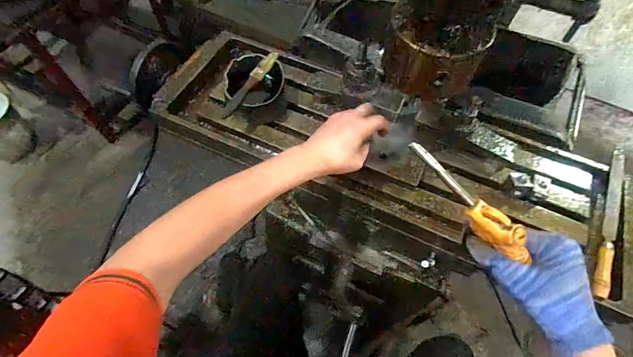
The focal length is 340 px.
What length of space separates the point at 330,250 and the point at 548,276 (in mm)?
429

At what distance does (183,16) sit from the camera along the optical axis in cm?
151.4

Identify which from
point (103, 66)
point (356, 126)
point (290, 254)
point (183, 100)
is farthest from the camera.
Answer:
point (103, 66)

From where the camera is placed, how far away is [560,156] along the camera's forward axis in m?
0.570

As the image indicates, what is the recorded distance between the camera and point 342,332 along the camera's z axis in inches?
25.58

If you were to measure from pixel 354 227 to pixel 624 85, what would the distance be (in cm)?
155.6

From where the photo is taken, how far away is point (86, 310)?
0.825 feet

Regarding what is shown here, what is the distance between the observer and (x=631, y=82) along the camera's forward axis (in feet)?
4.701

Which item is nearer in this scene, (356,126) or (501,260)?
(501,260)

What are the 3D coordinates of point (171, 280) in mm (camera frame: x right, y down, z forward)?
(-139, 98, 325)

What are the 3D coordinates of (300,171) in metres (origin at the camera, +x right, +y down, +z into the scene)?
(-0.019, -0.009, 0.389)

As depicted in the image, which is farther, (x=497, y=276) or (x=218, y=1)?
(x=218, y=1)

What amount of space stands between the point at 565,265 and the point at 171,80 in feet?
2.163

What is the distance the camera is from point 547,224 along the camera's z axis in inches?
19.81

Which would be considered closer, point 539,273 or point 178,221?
point 539,273

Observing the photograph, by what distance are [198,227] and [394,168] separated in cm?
31.7

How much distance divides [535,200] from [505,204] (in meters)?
0.041

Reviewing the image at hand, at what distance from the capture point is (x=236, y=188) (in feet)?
1.184

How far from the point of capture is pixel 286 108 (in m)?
0.596

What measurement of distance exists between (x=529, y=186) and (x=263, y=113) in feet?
1.431

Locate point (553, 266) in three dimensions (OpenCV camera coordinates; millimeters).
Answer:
(200, 74, 286)

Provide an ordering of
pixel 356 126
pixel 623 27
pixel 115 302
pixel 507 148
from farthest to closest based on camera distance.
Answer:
1. pixel 623 27
2. pixel 507 148
3. pixel 356 126
4. pixel 115 302

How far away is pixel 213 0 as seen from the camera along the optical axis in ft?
5.061
